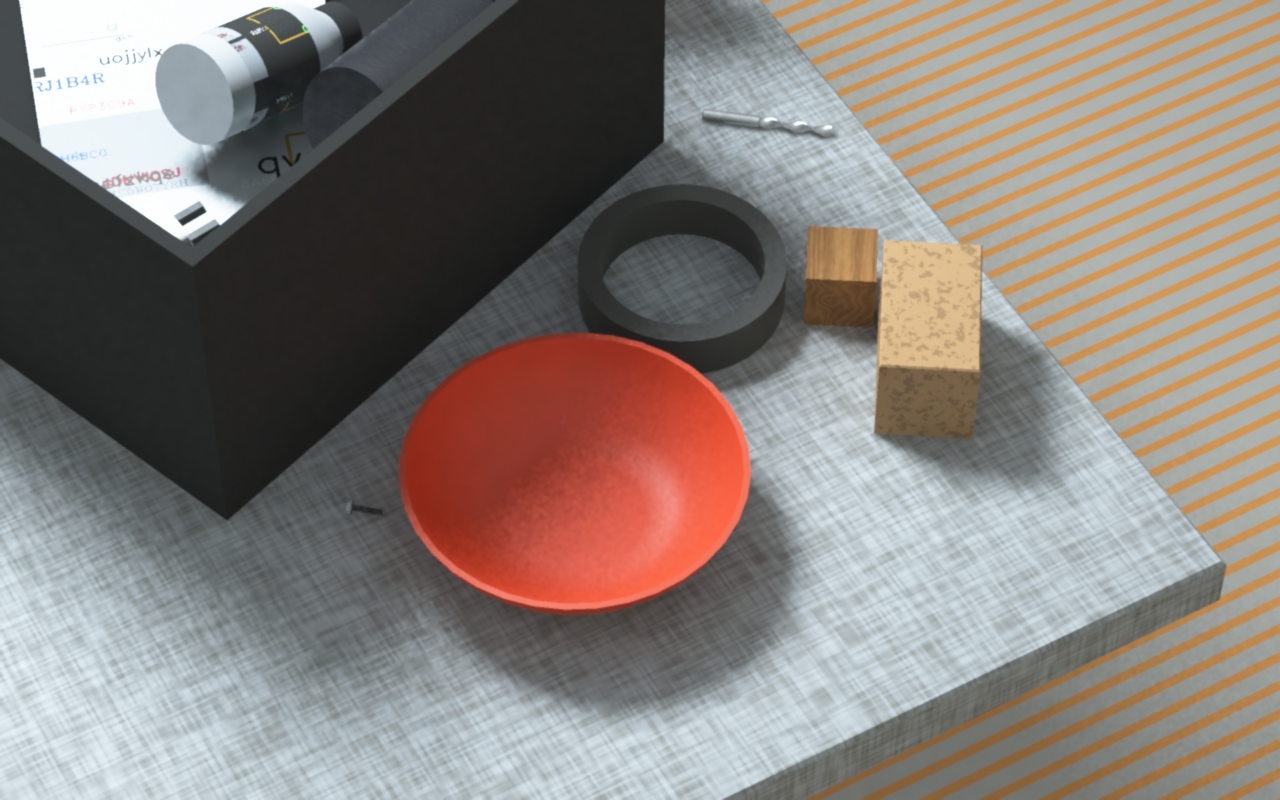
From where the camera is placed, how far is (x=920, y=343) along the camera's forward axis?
1673 millimetres

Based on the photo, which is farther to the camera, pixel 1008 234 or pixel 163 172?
pixel 1008 234

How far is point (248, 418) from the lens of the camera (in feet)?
5.378

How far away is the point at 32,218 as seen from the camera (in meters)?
1.614

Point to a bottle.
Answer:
(250, 67)

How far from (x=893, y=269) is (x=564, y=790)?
29.0cm

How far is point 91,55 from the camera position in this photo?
5.959 feet

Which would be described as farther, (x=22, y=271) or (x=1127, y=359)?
(x=1127, y=359)

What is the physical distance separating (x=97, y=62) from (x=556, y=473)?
1.060 feet

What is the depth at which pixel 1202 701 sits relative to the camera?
237.8cm

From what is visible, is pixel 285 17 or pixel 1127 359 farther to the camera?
pixel 1127 359

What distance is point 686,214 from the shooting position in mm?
1767

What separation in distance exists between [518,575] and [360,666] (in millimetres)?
81

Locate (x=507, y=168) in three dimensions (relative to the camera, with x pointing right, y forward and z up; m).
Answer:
(-0.060, 1.707, 0.104)

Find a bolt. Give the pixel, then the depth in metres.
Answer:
(363, 509), 1.670 metres

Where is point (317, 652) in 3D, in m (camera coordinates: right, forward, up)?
(-0.138, 1.626, -0.108)

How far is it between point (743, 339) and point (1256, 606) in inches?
31.64

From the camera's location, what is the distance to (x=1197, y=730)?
2.364 m

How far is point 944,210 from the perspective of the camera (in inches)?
103.95
